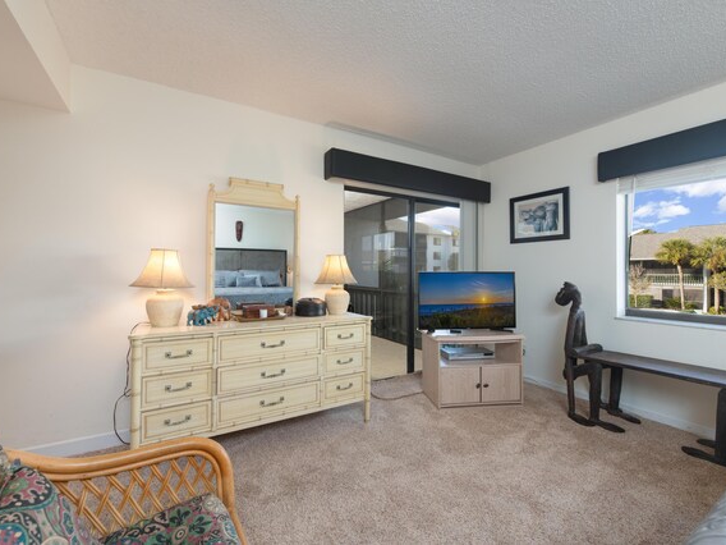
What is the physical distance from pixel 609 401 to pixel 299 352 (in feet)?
8.49

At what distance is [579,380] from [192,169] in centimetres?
378

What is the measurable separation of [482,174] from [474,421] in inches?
112

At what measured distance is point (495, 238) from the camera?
3.84 m

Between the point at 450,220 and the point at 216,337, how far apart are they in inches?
117

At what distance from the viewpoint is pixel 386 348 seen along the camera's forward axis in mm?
3822

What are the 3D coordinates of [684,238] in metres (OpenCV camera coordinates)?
(2.51, -0.26, 2.60)

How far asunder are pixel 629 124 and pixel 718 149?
0.64 meters

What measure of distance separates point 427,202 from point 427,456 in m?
2.61

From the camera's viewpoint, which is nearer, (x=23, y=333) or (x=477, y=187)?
(x=23, y=333)

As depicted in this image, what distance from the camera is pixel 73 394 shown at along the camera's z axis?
1.95m

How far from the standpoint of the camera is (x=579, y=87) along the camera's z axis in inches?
91.7

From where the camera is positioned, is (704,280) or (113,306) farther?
(704,280)

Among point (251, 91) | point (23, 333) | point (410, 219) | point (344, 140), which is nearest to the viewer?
point (23, 333)

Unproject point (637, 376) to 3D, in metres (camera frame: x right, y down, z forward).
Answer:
(2.24, 0.86, 2.71)

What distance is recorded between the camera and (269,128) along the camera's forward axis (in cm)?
263

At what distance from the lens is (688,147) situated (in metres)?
2.39

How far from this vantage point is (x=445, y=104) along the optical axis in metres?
2.53

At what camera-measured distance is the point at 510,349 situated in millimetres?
2985

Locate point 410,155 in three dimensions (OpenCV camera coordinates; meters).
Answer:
(0.50, -1.25, 3.43)

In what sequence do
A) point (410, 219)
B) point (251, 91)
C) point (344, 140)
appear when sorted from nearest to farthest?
1. point (251, 91)
2. point (344, 140)
3. point (410, 219)

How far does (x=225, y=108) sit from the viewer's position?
8.03 ft

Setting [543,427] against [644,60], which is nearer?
[644,60]
